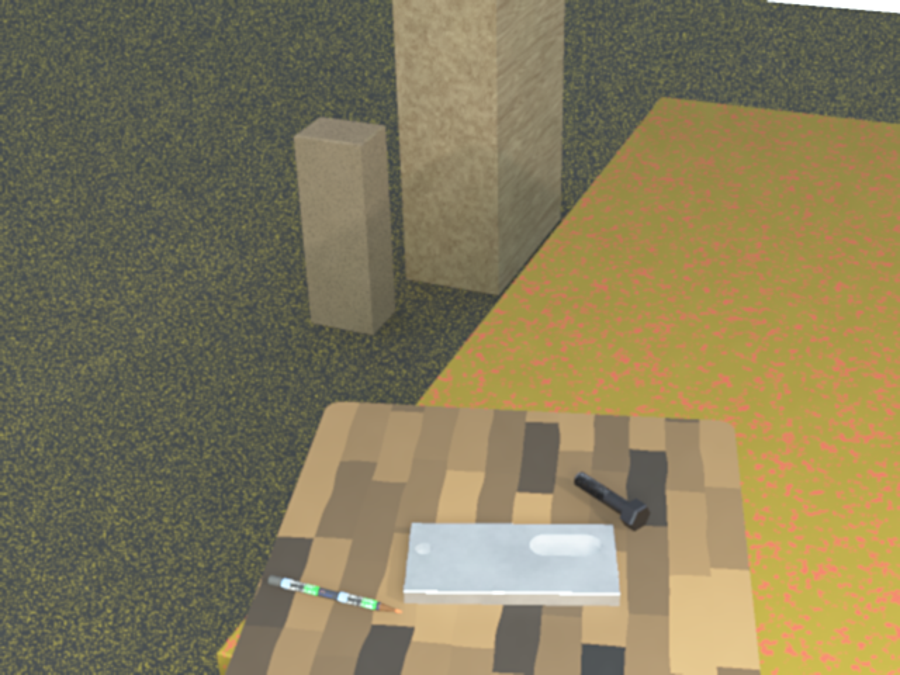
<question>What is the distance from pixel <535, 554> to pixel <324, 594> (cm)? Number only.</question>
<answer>19.3</answer>
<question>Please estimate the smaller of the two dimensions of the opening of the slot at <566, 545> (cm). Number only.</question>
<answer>2.9</answer>
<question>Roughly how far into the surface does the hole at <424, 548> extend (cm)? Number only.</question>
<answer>0.7</answer>
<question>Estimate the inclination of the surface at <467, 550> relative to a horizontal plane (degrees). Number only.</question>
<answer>0</answer>
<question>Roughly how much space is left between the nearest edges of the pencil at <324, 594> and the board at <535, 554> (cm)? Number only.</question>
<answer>1.4</answer>
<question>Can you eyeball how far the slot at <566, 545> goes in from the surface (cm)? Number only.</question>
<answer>0.9</answer>
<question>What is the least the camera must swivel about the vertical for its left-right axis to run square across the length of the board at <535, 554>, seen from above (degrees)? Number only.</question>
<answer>86</answer>
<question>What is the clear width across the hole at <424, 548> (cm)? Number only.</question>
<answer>1.6</answer>
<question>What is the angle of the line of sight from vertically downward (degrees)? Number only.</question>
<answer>59</answer>
